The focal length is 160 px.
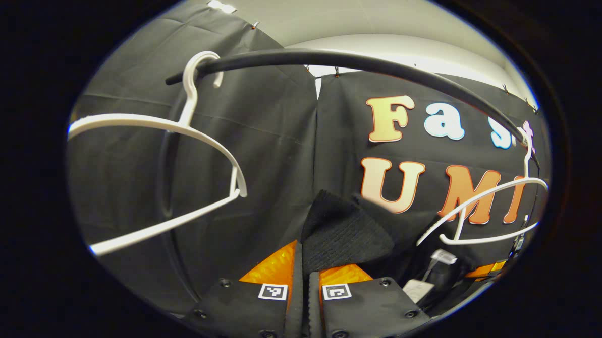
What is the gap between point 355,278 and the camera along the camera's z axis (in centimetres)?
7.4

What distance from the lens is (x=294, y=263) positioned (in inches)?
3.62

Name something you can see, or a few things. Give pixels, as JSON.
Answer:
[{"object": "black garment", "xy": [345, 229]}]

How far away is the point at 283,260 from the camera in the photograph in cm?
9.8

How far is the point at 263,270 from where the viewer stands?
8.2cm

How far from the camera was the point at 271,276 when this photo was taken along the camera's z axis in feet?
0.25

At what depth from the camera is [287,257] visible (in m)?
0.10

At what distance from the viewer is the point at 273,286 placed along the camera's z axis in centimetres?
6.3

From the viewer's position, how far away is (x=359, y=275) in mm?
77
